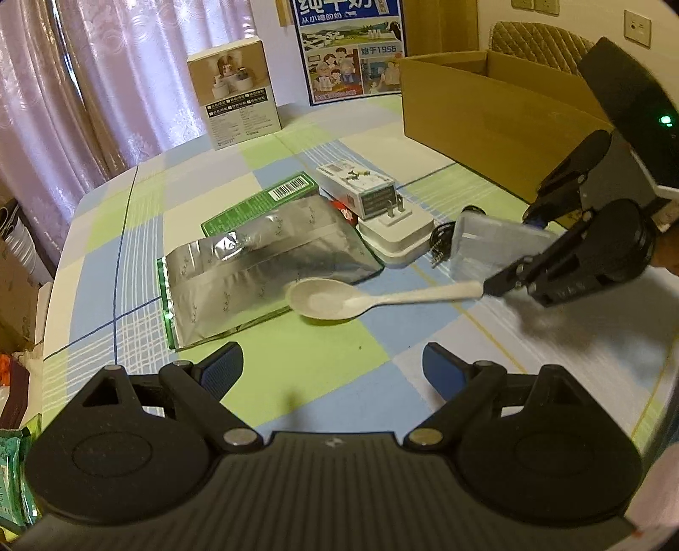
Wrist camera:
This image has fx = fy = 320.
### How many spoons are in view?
There is one spoon.

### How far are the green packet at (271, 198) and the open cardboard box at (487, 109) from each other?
253 mm.

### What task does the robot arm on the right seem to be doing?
It seems to be picking up or moving a pale spoon by its handle.

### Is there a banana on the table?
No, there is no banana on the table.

